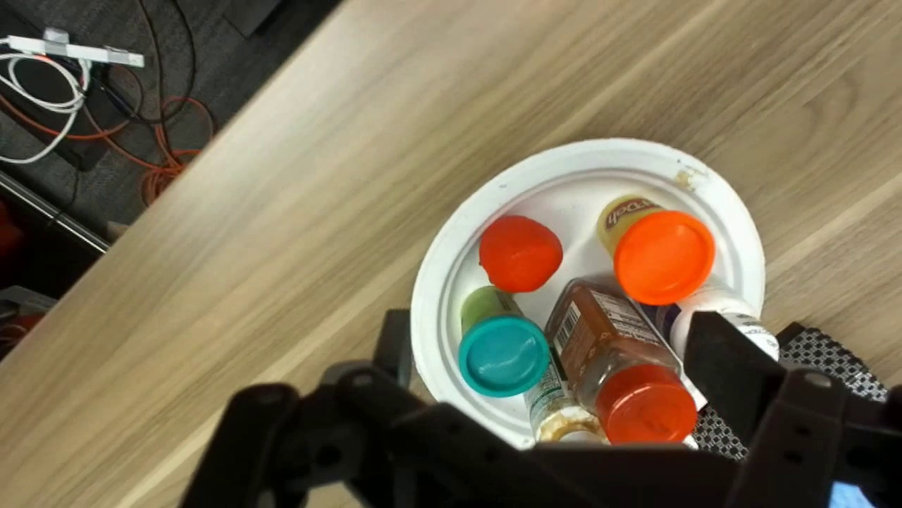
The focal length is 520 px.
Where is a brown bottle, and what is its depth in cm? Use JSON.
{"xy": [618, 362], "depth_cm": 24.0}
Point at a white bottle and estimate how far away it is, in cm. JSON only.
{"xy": [715, 298], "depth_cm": 27.0}
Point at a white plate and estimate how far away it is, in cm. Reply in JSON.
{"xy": [559, 188], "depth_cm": 30.2}
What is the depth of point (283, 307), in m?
0.329
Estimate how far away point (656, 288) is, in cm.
27.1
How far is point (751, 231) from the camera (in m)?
0.304
